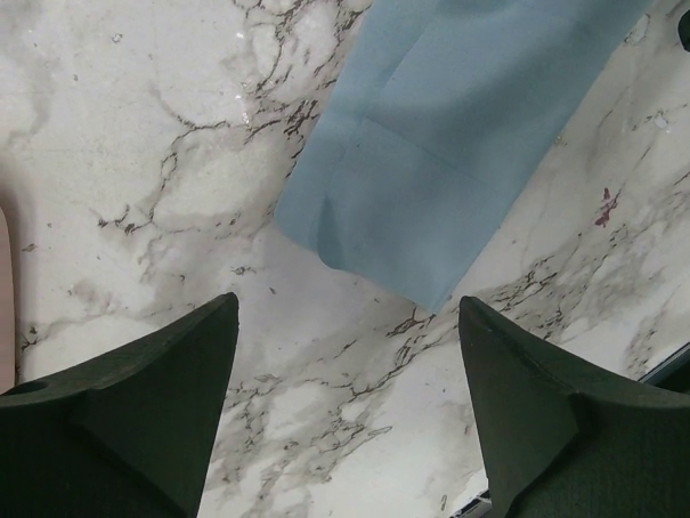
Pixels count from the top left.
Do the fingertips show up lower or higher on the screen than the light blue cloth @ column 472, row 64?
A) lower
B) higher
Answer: A
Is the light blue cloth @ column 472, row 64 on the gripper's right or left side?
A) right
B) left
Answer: A
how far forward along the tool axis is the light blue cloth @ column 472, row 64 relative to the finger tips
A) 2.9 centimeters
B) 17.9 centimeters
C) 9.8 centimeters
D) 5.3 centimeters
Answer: D
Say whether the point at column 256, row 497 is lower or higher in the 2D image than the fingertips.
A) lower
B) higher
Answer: A
